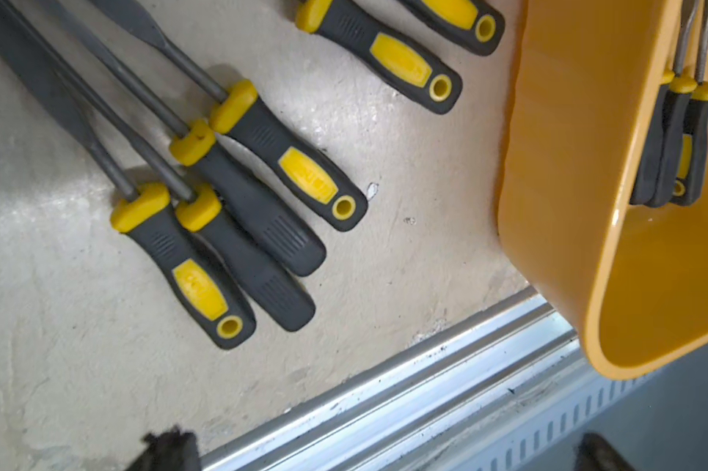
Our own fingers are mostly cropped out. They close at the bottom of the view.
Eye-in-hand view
gripper has to go left to reach the counter file @ (289, 164)? Answer yes or no.
Answer:
yes
How far forward, along the gripper's axis, is the counter file @ (289, 164) from the tips of the jaws, in inches?
Answer:
2.9
